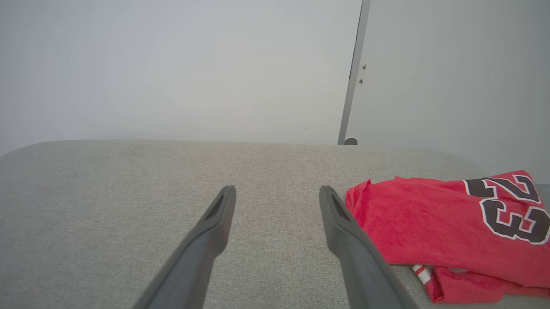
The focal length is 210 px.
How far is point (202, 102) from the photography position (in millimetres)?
612

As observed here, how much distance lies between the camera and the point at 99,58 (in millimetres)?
564

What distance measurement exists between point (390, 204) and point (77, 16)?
817 mm

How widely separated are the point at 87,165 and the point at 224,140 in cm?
35.6

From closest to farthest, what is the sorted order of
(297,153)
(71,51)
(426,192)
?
(426,192), (297,153), (71,51)

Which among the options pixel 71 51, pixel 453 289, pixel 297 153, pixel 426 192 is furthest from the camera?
pixel 71 51

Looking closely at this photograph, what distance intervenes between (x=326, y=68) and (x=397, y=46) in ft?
0.659

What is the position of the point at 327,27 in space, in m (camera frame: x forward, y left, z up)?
(0.498, -0.126, 0.341)

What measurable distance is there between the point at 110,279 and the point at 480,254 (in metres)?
0.368

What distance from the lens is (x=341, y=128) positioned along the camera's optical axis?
25.48 inches

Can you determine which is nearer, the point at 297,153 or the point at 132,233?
the point at 132,233

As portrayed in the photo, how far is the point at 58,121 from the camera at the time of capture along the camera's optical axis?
677 mm

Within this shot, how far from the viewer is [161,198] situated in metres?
0.297

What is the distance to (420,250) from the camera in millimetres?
203

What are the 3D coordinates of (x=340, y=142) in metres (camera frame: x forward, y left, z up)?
(0.671, -0.207, 0.088)

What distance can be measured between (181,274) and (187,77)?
24.82 inches

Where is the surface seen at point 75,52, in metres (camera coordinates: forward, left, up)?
(0.557, 0.552, 0.327)

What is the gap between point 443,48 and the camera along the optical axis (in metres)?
0.543

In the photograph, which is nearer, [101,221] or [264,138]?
[101,221]

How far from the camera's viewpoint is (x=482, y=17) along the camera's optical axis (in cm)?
49.7

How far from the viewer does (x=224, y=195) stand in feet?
0.314

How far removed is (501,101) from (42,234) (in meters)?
1.067

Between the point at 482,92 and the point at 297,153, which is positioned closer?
the point at 297,153
